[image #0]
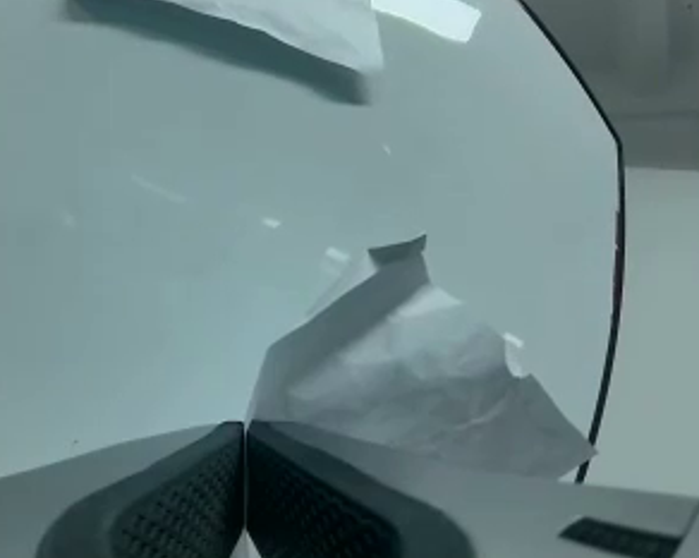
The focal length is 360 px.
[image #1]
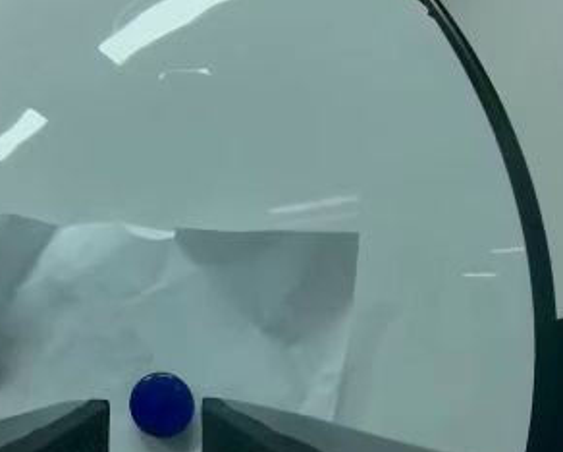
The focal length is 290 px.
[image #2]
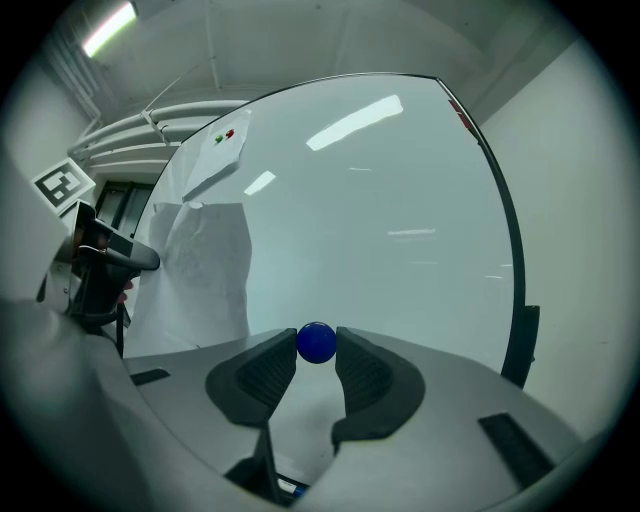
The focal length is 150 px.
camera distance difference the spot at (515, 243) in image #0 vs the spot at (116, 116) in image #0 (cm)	18.1
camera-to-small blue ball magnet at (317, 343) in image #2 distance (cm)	9.5
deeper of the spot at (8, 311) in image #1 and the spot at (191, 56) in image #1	spot at (191, 56) in image #1
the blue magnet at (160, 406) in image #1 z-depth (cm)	10.4
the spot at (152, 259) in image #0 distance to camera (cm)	14.8
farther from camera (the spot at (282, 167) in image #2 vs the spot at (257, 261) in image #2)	spot at (282, 167) in image #2
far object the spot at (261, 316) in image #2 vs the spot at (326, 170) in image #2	spot at (326, 170) in image #2
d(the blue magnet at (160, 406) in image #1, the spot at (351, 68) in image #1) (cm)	22.8
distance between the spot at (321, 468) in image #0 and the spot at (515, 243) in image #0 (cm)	29.1
